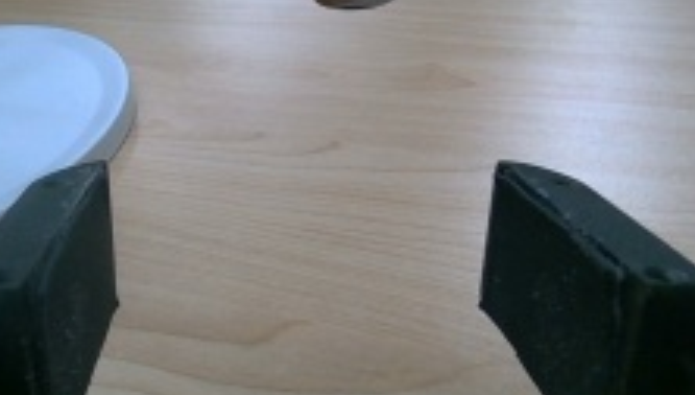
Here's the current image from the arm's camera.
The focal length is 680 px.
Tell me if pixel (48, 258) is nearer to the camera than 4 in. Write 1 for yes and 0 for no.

1

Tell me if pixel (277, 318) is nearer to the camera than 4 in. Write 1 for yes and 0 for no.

0

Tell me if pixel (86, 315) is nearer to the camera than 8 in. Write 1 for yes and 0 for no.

1

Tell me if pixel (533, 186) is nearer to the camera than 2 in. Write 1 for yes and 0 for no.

0

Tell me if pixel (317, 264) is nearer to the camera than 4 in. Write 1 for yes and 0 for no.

0

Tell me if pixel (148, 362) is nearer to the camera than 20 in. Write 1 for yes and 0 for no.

1

